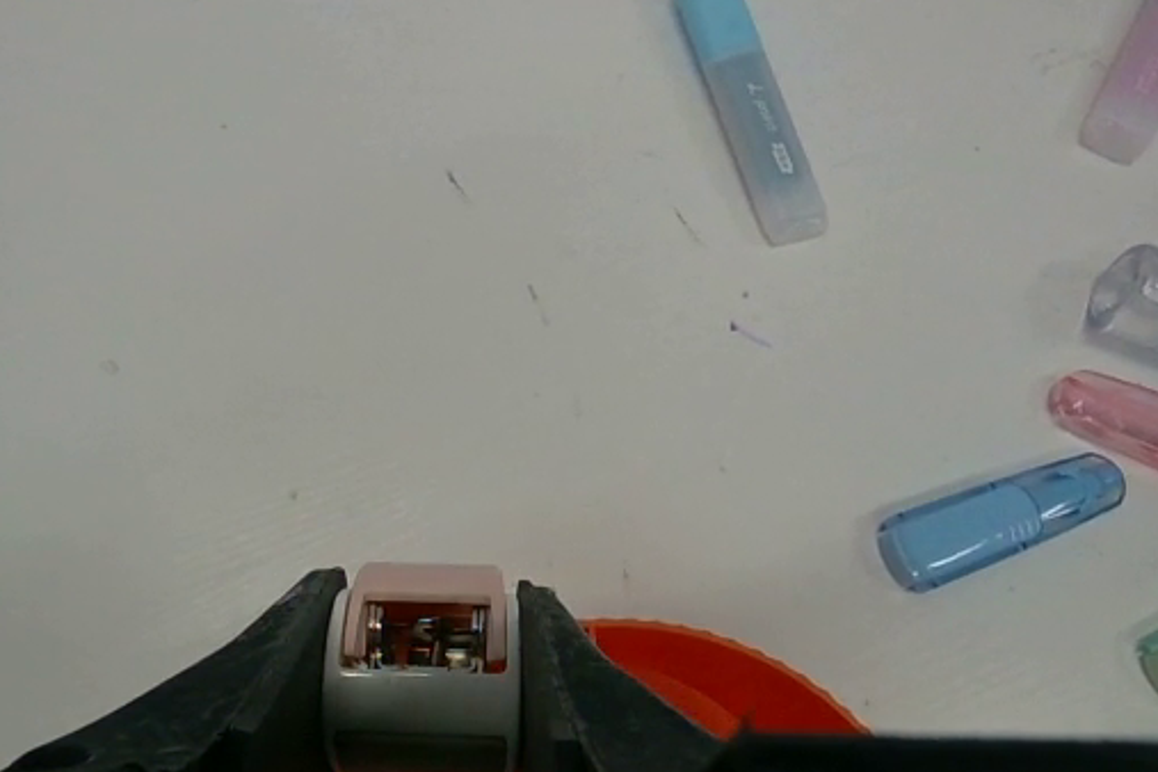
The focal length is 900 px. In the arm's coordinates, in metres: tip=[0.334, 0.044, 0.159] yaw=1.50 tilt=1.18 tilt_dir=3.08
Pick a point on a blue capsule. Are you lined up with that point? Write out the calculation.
Blue capsule: pixel (949, 540)
Going straight down, the gripper lands at: (427, 604)
Gap right in the picture ≈ 0.160 m
Gap up in the picture ≈ 0.046 m
Picture right, in the arm's axes = (cos(yaw), sin(yaw)) = (cos(1.50), sin(1.50)) = (0.071, 0.997)
Picture up, in the arm's axes = (-sin(yaw), cos(yaw)) = (-0.997, 0.071)
Move = gap right × picture right + gap up × picture up = 0.160 × (0.071, 0.997) + 0.046 × (-0.997, 0.071) = (-0.035, 0.163) m
New position = tip + move = (0.334, 0.044) + (-0.035, 0.163) = (0.299, 0.207) m
Distance to move = √((-0.035)² + 0.163²) = 0.167 m
Lined up (within 0.02 m)? 0.167 ≥ 0.02, so no
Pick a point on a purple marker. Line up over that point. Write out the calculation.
Purple marker: pixel (1136, 94)
Going straight down, the gripper lands at: (427, 604)
Gap right in the picture ≈ 0.256 m
Gap up in the picture ≈ 0.221 m
Picture right, in the arm's axes = (cos(yaw), sin(yaw)) = (cos(1.50), sin(1.50)) = (0.071, 0.997)
Picture up, in the arm's axes = (-sin(yaw), cos(yaw)) = (-0.997, 0.071)
Move = gap right × picture right + gap up × picture up = 0.256 × (0.071, 0.997) + 0.221 × (-0.997, 0.071) = (-0.202, 0.271) m
New position = tip + move = (0.334, 0.044) + (-0.202, 0.271) = (0.132, 0.315) m
Distance to move = √((-0.202)² + 0.271²) = 0.338 m
Lined up before moving (within 0.02 m)? 0.338 ≥ 0.02, so no
